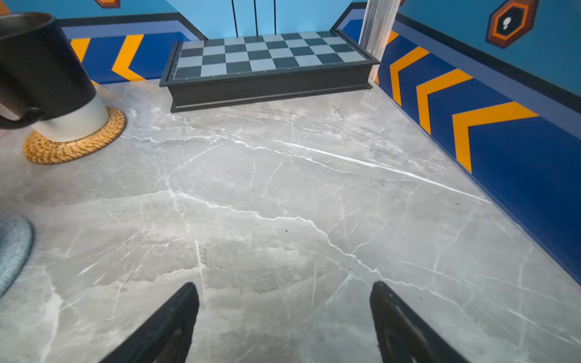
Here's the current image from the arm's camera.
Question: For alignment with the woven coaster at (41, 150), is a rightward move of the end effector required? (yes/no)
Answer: no

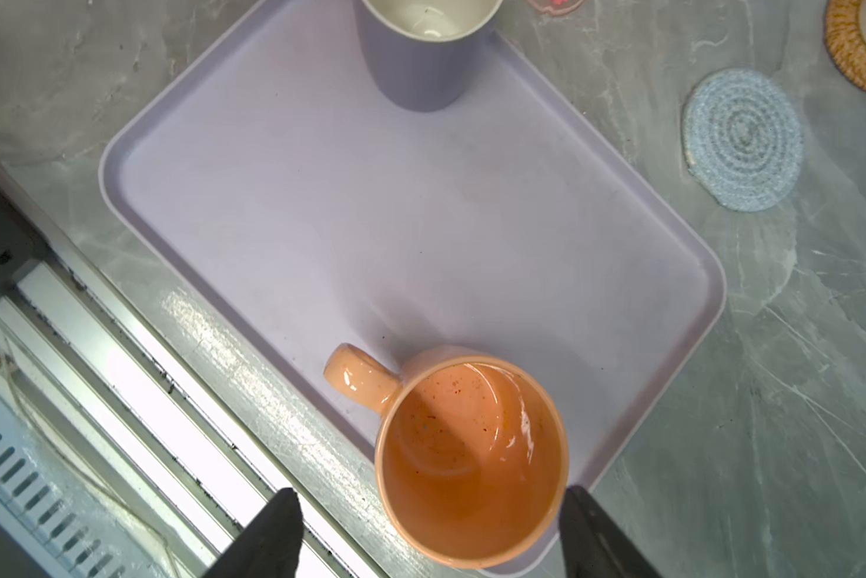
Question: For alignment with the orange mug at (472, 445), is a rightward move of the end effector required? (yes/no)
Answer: yes

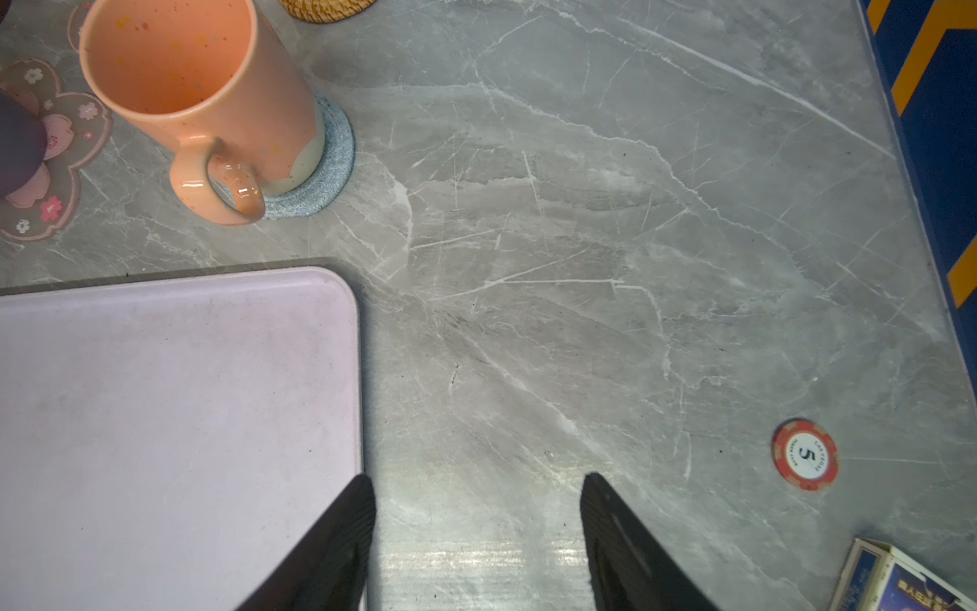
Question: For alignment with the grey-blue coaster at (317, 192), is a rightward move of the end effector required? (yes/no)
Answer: no

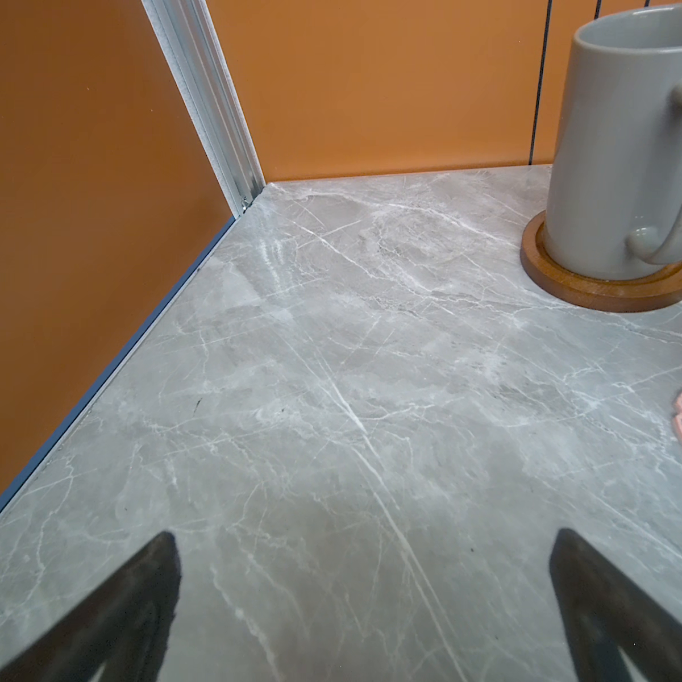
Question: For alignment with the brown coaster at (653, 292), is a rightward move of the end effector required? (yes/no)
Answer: yes

